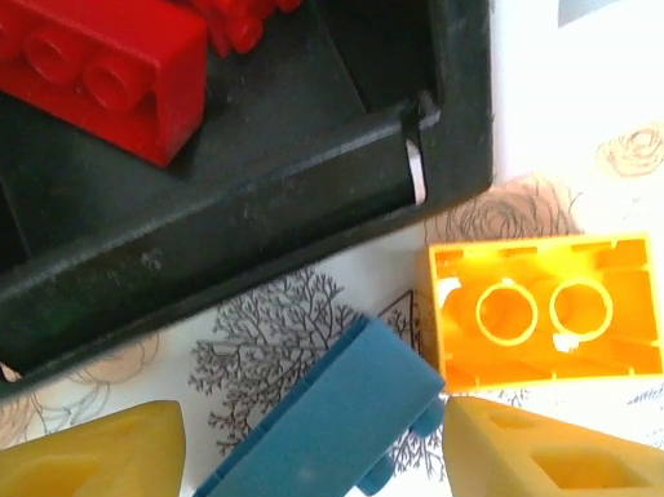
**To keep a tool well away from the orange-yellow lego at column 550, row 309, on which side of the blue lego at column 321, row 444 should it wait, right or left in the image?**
left

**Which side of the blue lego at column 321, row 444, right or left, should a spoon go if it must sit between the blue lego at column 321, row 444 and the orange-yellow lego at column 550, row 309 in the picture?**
right

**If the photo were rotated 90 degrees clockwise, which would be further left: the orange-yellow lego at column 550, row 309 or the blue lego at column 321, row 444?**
the blue lego

